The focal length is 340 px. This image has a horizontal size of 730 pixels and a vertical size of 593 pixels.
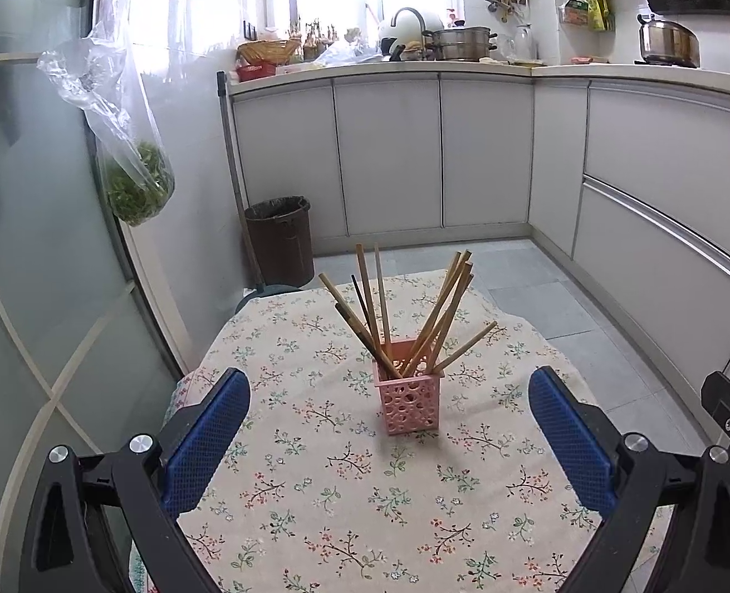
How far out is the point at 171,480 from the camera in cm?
6.6

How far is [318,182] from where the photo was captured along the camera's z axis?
4.287 feet

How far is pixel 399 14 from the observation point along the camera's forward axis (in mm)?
1182

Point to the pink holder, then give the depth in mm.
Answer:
[406, 401], 388 mm

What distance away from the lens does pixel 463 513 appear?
310 mm

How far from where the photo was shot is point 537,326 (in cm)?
95.2

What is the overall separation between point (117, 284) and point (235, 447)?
0.300 meters

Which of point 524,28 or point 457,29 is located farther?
point 524,28

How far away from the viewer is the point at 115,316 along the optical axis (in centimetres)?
41.8

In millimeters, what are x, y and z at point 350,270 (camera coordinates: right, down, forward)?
(-57, -101, 1355)

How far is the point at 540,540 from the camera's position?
25.7 cm

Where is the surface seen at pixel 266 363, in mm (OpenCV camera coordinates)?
(-167, 113, 556)

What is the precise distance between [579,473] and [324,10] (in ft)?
7.080

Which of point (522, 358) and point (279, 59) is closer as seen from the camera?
point (522, 358)

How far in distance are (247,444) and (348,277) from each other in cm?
94.6

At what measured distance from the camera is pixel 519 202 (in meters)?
1.366

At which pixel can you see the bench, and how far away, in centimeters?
(336,519), 32.4 centimeters

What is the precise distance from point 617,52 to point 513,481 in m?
1.842

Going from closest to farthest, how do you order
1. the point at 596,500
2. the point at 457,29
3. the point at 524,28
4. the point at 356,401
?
the point at 596,500 → the point at 356,401 → the point at 457,29 → the point at 524,28
